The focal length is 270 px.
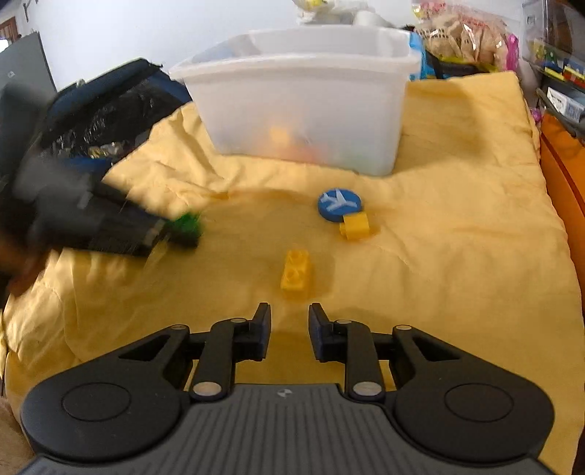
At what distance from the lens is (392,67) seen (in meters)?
0.158

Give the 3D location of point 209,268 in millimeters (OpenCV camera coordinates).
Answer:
(-64, 17, 210)

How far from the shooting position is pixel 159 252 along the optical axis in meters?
0.227

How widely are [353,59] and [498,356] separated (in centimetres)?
23.1

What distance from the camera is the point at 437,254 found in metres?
0.188

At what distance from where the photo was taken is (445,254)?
18.6 centimetres

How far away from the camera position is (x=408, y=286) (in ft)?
0.574

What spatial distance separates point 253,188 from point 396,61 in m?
0.181

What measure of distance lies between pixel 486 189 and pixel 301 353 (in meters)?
0.249

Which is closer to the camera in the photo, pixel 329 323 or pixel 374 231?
pixel 329 323

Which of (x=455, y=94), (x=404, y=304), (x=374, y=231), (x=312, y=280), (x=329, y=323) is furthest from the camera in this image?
(x=455, y=94)

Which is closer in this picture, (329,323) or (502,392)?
(502,392)

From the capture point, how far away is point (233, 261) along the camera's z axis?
0.694 ft

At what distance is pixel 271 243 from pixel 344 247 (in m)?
0.058

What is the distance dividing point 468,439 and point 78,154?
3.855 feet

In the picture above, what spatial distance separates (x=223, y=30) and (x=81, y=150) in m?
0.675

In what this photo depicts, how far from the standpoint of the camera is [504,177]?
23.6 cm

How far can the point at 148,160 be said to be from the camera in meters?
0.341

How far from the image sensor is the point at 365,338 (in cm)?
8.3

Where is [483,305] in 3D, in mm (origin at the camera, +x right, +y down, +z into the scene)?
(136, 41, 153)

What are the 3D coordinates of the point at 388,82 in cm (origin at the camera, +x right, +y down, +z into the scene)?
(7.8, -13.2, 17.8)

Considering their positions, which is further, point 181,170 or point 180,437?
point 181,170

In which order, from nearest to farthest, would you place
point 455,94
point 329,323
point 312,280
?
point 329,323 < point 312,280 < point 455,94
